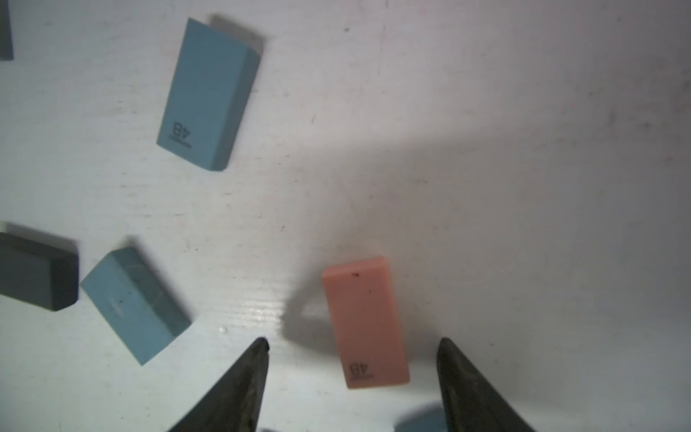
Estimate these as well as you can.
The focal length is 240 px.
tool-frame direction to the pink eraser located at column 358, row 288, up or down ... up
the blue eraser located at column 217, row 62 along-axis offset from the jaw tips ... 34 millimetres
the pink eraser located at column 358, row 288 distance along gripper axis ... 6 millimetres
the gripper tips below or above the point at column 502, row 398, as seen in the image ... above
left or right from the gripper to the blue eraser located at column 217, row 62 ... left
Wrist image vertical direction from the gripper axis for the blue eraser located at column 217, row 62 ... up
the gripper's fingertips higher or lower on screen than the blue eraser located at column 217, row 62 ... lower
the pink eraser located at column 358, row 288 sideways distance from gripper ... 3 millimetres right
